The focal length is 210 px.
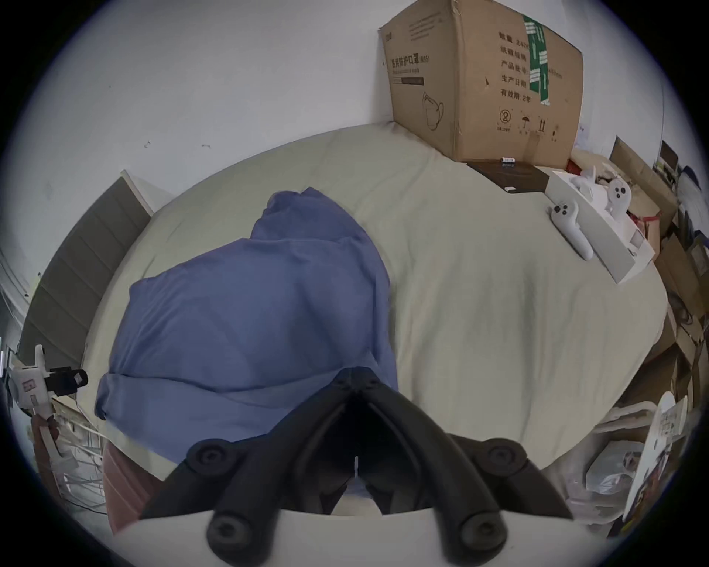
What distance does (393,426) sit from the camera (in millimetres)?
61

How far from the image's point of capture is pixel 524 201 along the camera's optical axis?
31.3 centimetres

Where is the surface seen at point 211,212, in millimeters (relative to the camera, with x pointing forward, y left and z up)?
(508, 426, 214)

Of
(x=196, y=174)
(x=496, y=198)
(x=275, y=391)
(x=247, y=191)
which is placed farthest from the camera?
(x=196, y=174)

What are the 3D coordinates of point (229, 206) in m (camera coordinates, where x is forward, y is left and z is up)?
(0.489, 0.345, 0.213)

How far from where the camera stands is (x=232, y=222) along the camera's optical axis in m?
0.427

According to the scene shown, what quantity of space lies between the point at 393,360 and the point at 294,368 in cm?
10.2

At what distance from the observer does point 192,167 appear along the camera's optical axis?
77.6cm

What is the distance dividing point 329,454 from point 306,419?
17mm

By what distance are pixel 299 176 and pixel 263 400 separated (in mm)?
519

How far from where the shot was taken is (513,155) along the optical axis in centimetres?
41.4

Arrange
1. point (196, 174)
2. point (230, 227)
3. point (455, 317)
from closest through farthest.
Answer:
point (455, 317)
point (230, 227)
point (196, 174)

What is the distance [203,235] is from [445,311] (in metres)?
0.545

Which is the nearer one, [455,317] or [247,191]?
[455,317]

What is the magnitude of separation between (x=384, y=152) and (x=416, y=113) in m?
0.265

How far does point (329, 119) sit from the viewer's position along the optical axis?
30.48 inches

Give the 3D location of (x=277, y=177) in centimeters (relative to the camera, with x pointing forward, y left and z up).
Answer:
(53.8, 22.6, 31.4)

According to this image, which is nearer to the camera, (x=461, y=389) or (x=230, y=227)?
(x=461, y=389)

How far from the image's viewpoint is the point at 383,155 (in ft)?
1.645

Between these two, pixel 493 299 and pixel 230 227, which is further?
pixel 230 227

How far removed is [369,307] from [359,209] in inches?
8.16

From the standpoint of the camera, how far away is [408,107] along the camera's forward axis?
59.2 centimetres

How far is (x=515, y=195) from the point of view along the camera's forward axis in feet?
1.077
